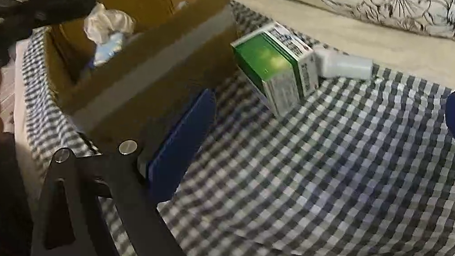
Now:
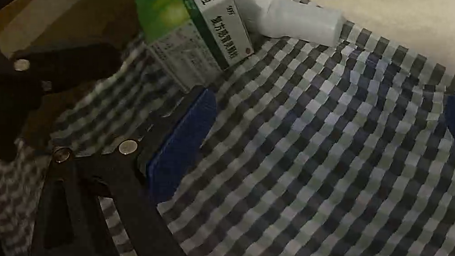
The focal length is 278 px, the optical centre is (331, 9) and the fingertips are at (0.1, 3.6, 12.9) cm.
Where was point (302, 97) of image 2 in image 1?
[355, 110]
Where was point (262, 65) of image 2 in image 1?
[325, 95]
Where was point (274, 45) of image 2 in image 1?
[330, 83]
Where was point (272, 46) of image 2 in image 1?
[328, 83]
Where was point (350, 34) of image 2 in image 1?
[378, 72]
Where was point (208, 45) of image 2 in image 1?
[296, 82]
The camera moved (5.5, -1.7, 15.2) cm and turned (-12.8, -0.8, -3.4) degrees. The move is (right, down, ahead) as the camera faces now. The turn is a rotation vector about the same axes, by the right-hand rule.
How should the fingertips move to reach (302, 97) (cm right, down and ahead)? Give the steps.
Same point in image 1: (355, 110)
Lens distortion: small
Without the rotation = (355, 110) rotated by (12.8, 0.8, 3.4) degrees = (354, 45)
Parallax in x = 354 - 302 = 52 px
Pixels from centre = 354 - 331 = 23 px
Depth = (focal length * move right - pixels from centre * move ahead) / parallax = (278 * 5.5 - 23 * 15.2) / 52 = (1529 - 349.6) / 52 = 1179.4 / 52 = 22.7 cm
Right of the camera: about -2.5 cm
Down from the camera: about 7.5 cm
From the fingertips = (right, down, depth) - fingertips = (-2.5, 7.5, 22.7) - (0.1, 3.6, 12.9) = (-2.6, 3.9, 9.8) cm
Between the fingers? no
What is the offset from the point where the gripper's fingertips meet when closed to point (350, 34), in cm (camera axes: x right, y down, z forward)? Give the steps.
Same point in image 1: (378, 72)
Lens distortion: too large to triangulate
Estimated depth: about 25.5 cm
Right of the camera = (x - centre x) * depth / focal length = (350 - 331) * 25.5 / 278 = 1.7 cm
Down from the camera = (y - centre y) * depth / focal length = (34 - 9) * 25.5 / 278 = 2.3 cm
From the fingertips = (right, down, depth) - fingertips = (1.7, 2.3, 25.5) - (0.1, 3.6, 12.9) = (1.6, -1.3, 12.6) cm
Between the fingers? no
